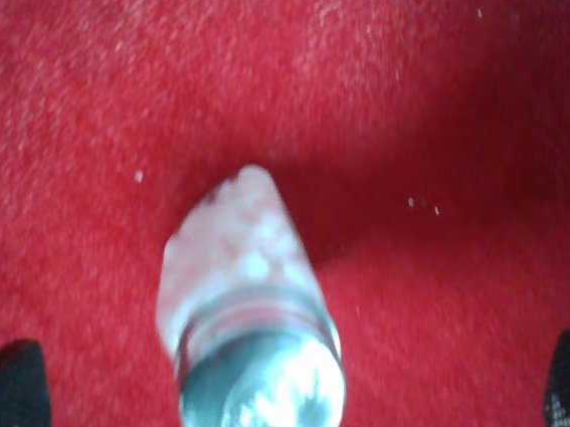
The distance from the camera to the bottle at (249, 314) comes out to 11.7 cm.
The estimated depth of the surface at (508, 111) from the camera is 18.0 cm.
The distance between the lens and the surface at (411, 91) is 17.4 cm.
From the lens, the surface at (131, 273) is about 17.9 cm away.
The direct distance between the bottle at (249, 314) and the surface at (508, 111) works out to 10.7 cm.
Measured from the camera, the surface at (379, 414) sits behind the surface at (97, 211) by 3.5 cm.
